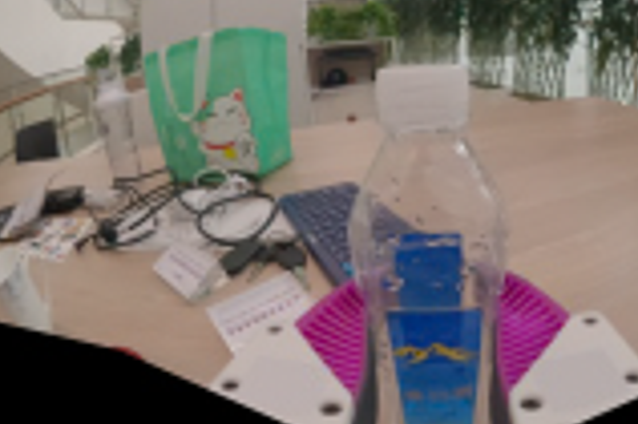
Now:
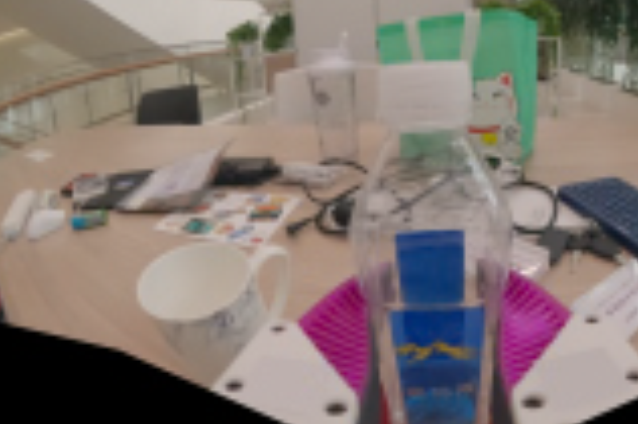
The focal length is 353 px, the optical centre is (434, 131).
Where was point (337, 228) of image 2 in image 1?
[105, 244]
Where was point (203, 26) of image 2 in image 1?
[70, 52]
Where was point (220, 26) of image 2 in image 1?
[81, 51]
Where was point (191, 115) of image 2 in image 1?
[52, 148]
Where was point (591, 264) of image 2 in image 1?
[268, 276]
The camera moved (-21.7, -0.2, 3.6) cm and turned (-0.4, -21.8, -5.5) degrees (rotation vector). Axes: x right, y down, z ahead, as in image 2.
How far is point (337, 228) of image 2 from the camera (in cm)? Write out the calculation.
Match in image 1: (105, 244)
Lens distortion: too large to triangulate
Depth ~ 40.9 cm
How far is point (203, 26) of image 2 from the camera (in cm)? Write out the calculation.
Match in image 1: (70, 52)
Lens distortion: too large to triangulate
Depth ~ 414.7 cm
